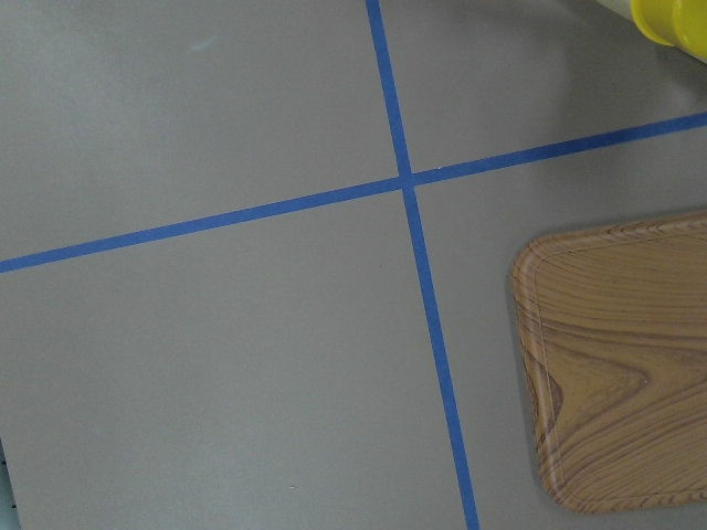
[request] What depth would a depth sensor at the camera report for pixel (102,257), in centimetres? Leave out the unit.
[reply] 43.5
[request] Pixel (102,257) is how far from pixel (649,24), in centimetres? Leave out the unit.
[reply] 45.0
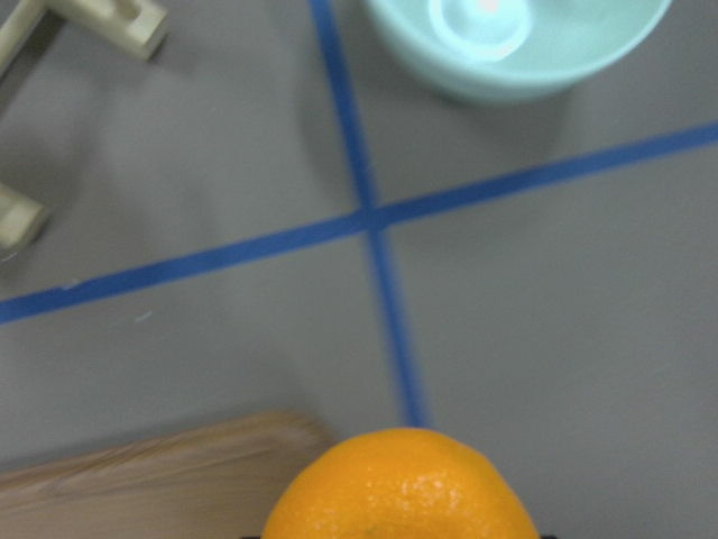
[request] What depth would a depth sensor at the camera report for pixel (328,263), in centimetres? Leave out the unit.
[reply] 23.3
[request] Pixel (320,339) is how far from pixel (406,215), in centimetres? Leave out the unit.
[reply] 6.8
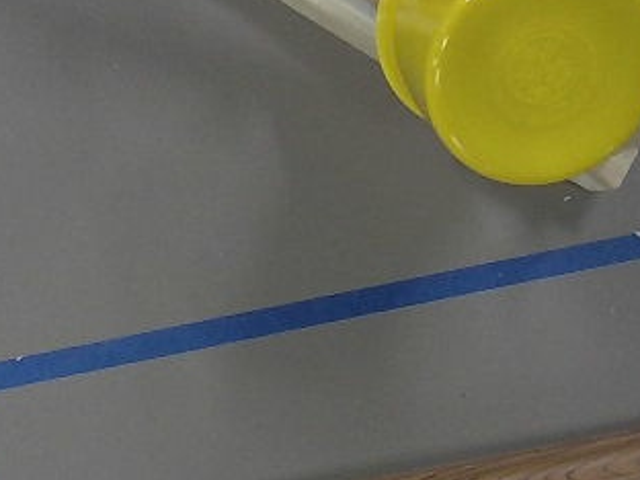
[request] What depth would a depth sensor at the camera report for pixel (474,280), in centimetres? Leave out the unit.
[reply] 36.2
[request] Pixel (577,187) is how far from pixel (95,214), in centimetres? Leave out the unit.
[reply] 18.3
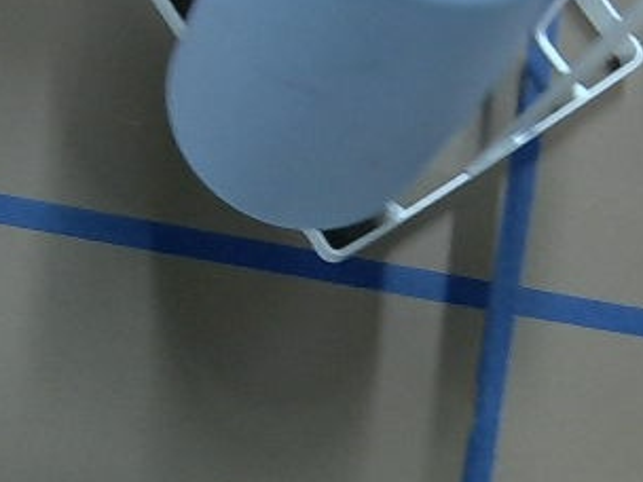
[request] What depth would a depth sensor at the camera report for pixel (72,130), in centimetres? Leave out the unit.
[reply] 32.7
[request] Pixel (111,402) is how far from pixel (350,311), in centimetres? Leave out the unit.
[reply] 8.5
